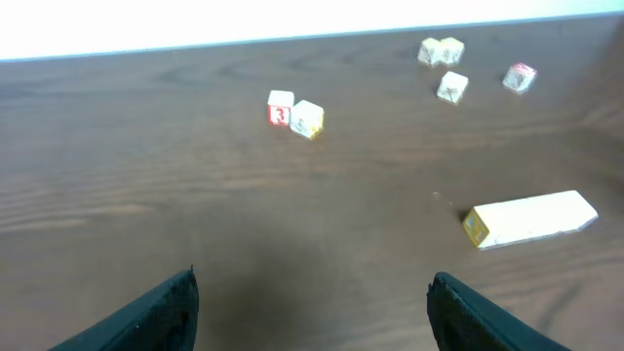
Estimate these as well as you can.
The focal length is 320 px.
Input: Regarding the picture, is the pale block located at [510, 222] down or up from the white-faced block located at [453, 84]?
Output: down
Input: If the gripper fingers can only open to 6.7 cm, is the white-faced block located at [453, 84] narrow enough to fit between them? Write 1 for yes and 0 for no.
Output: 1
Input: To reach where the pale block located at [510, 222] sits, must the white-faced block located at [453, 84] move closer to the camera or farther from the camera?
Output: closer
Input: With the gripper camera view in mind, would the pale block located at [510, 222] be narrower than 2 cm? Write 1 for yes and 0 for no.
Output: 0
